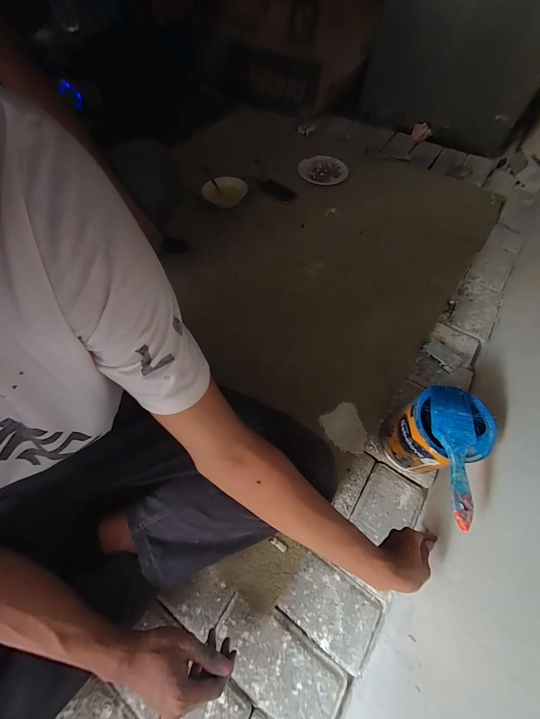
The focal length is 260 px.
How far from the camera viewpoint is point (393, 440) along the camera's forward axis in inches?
20.32

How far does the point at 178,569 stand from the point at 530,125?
2.103 m

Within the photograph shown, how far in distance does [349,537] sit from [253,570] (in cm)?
23.8

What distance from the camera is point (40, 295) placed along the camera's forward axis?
0.465 feet

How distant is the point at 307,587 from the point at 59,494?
0.438 metres

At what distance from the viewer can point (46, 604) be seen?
338 millimetres

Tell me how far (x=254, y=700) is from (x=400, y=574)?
311mm

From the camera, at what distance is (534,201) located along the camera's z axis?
3.594ft

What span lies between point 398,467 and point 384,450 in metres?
0.045

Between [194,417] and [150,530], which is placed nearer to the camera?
[194,417]

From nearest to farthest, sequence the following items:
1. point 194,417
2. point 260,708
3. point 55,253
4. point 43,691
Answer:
point 55,253 → point 194,417 → point 43,691 → point 260,708

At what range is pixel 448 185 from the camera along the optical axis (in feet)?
3.421

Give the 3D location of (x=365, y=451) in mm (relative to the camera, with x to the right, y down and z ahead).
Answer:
(207, 200, 571)

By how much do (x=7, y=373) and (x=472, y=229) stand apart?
3.997 feet

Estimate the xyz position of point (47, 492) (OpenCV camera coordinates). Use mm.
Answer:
(-338, 201, 399)

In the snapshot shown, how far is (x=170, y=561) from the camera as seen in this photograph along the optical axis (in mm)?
394

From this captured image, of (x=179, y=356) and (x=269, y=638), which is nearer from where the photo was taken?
(x=179, y=356)

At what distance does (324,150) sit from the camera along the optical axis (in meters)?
1.162

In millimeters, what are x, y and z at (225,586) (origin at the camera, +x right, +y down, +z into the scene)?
(-79, 401, 462)

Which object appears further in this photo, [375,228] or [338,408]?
[375,228]

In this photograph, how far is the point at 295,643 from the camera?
43.0 cm

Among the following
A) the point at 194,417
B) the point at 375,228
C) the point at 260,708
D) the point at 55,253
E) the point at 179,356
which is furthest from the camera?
the point at 375,228

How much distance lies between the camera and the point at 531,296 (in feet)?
2.157
